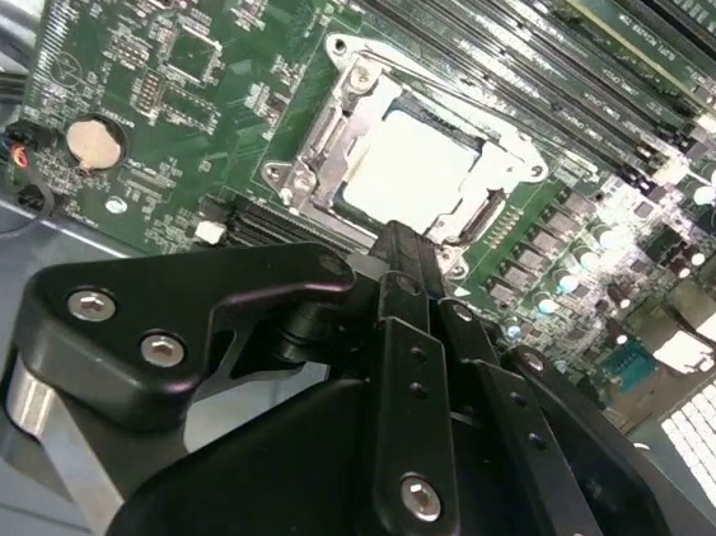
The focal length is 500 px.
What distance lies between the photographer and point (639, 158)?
7.95 inches

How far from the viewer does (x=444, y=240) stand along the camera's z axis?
22.5 centimetres

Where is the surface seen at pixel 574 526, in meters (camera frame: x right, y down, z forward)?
(0.030, 0.036, 0.068)

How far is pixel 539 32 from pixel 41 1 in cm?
18.8

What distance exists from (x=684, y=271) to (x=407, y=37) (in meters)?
0.161

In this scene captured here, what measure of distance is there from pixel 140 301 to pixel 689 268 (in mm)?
235

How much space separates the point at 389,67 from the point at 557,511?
163 millimetres

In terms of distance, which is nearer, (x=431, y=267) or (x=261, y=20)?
(x=431, y=267)

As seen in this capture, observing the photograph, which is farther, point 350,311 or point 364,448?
point 350,311

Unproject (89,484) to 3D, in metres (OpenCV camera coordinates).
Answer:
(-0.035, 0.028, 0.065)

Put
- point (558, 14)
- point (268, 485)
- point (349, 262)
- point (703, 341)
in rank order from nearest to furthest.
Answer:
point (268, 485), point (349, 262), point (558, 14), point (703, 341)

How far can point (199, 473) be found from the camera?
61mm

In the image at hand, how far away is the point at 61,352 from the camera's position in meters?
0.066

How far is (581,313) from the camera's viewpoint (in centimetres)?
25.0

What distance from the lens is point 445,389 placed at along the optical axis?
8.5 centimetres

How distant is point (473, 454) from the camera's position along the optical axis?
83 millimetres

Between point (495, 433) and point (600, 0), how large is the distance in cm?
16.9

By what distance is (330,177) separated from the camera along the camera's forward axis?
20.7 cm

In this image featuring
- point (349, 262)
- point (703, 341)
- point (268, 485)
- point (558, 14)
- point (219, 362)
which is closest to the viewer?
point (268, 485)

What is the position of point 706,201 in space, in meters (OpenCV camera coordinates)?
(0.149, -0.029, 0.210)

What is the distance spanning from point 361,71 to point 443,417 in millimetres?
147

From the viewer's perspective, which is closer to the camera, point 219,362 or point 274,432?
point 274,432

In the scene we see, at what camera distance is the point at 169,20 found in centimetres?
18.4
